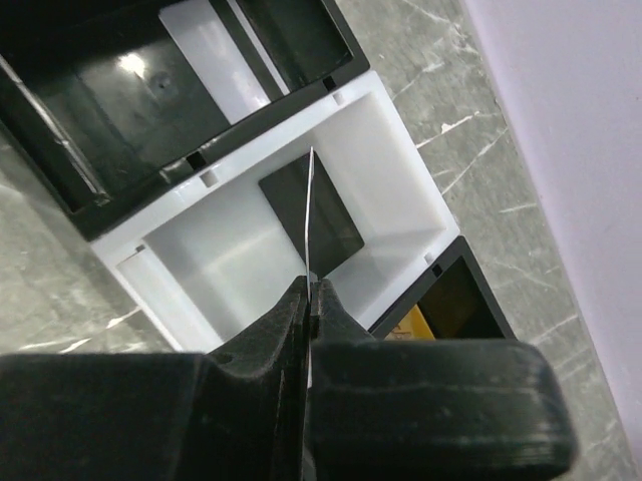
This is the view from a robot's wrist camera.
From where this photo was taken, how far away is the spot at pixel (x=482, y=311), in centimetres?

28 cm or so.

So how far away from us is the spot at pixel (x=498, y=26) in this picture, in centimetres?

Maybe 40 cm.

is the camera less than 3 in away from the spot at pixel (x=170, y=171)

no

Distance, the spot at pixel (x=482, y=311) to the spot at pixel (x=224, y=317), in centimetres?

Looks like 18 cm.

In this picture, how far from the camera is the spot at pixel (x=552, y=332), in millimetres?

The camera is 445 mm from the spot at pixel (x=552, y=332).

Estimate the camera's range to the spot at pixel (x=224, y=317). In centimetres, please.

Depth: 26 cm.

